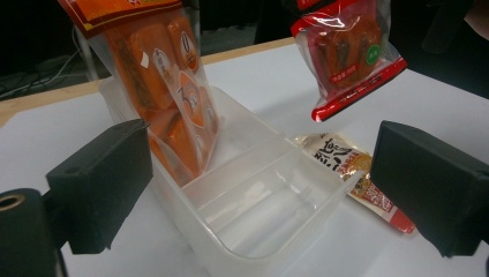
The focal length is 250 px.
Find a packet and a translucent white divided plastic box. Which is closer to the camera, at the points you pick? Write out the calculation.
Packet: at (344, 159), depth ≈ 31.2 cm
Translucent white divided plastic box: at (250, 211), depth ≈ 25.8 cm
Comparison: 25.8 < 31.2
Closer to the camera: translucent white divided plastic box
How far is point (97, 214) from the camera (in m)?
0.062
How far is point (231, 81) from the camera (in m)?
0.464
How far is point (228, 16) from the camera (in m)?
2.483
